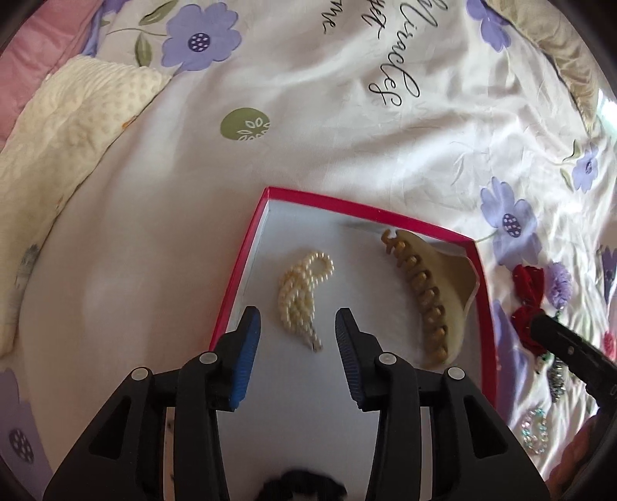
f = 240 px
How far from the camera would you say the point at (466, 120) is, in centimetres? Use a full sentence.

The estimated depth of the point at (466, 120) from the camera is 25.3 cm.

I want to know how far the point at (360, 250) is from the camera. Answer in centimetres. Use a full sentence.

From the lens, the point at (360, 250) is about 19.7 cm away.

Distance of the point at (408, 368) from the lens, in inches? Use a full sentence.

The z-distance from the camera to the point at (408, 368) is 2.7 in.

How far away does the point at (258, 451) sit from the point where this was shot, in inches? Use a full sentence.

From the viewpoint of this photo, the point at (258, 451) is 4.3 in away.

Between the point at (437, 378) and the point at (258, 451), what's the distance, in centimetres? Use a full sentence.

The Euclidean distance from the point at (437, 378) to the point at (258, 451) measures 11.6 cm.

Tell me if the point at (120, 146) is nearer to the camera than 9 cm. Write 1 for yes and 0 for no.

0

